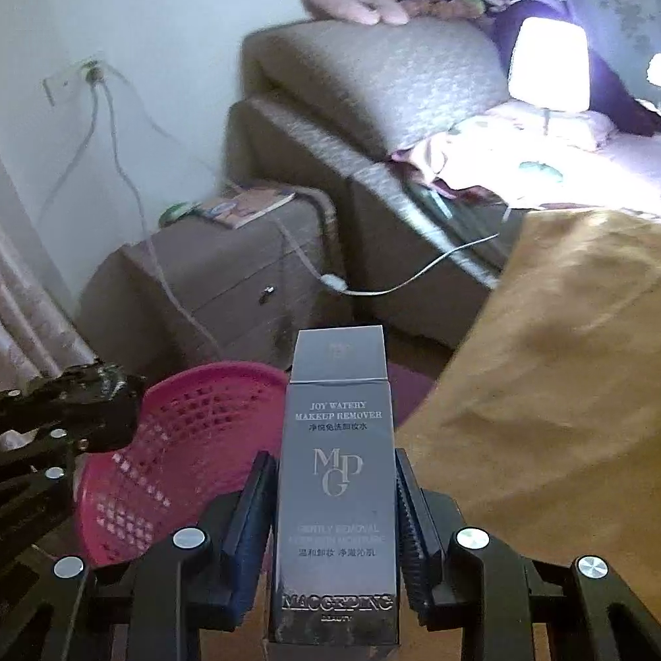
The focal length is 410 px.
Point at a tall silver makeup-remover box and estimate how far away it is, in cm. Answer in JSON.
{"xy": [336, 515], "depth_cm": 9.5}
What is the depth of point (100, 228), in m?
0.891
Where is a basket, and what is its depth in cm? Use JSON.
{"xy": [204, 426], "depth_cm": 35.9}
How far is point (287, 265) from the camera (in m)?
0.918
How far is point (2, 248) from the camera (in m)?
0.518
